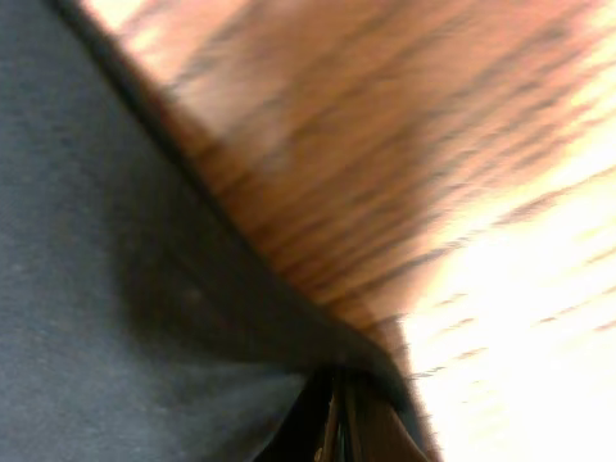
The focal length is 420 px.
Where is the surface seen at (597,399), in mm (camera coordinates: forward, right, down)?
(96, 71, 41)

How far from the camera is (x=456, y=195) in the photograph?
76 millimetres

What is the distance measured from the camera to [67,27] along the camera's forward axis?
0.07m

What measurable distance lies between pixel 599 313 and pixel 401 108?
63 mm

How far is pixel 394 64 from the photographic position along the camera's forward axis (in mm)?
68

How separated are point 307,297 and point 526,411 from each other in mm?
63

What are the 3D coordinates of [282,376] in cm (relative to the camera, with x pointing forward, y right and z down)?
(9.7, -0.6, 3.4)

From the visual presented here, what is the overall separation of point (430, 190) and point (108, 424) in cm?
9.7

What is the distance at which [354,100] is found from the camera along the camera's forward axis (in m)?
0.07

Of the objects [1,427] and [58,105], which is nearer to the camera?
[58,105]

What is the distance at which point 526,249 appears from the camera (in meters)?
0.08

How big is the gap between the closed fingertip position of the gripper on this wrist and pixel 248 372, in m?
0.02

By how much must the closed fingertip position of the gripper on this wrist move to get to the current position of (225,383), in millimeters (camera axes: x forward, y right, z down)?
(5, -27, 1)

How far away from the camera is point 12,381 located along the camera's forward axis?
0.340 ft

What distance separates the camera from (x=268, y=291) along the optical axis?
88mm

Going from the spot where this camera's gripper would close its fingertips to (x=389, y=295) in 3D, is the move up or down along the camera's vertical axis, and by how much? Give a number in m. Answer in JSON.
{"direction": "up", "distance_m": 0.021}

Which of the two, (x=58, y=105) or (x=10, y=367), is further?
(x=10, y=367)

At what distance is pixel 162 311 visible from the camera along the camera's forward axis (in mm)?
92

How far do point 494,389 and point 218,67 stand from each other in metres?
0.09

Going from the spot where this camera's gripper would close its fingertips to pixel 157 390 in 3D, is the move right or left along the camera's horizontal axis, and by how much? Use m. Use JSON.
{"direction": "left", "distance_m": 0.043}

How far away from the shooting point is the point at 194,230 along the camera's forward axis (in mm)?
83

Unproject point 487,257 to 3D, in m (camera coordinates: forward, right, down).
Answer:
(0.081, 0.036, 0.005)

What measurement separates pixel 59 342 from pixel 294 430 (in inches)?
2.55

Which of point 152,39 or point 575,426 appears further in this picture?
point 575,426
